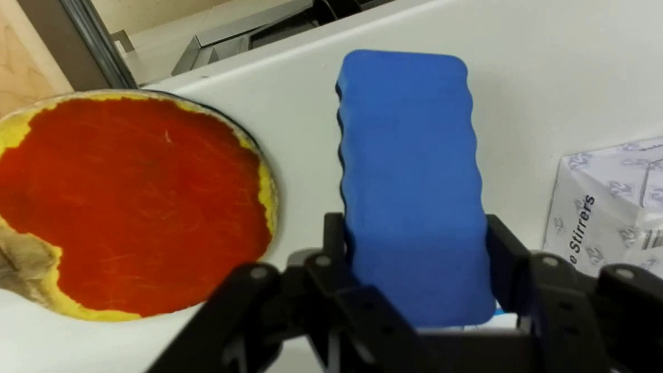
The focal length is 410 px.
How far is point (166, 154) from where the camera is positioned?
0.702 ft

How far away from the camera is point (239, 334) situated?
0.305ft

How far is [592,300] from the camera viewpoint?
113 mm

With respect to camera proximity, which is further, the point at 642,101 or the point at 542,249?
the point at 542,249

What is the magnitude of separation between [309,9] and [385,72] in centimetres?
41.2

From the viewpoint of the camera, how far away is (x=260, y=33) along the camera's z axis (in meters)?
0.529

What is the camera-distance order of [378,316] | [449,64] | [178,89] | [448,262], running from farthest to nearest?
1. [178,89]
2. [449,64]
3. [448,262]
4. [378,316]

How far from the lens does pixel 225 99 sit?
0.714 feet

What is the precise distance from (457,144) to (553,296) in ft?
0.221

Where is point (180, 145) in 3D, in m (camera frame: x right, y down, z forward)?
(-0.078, -0.021, 0.213)

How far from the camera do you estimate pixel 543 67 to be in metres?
0.232

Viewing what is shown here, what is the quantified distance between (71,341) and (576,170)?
1.130 feet

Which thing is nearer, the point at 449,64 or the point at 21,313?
the point at 449,64

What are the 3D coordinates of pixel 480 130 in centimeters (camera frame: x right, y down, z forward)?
(8.9, -3.3, 24.7)

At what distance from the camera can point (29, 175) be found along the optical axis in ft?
0.679

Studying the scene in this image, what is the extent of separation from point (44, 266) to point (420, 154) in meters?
0.219

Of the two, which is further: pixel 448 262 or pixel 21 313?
pixel 21 313

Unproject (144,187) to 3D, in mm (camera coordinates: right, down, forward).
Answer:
(-99, 0, 219)

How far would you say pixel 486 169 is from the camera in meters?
0.260

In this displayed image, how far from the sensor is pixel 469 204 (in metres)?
0.145

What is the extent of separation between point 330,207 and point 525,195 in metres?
0.132

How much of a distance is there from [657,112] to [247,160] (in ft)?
0.820

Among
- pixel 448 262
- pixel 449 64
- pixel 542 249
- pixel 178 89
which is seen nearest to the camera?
pixel 448 262
